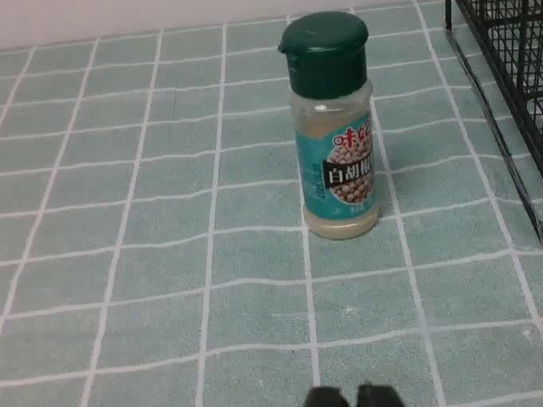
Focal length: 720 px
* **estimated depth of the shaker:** 31.8 cm
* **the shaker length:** 10.6 cm
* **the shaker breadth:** 3.5 cm
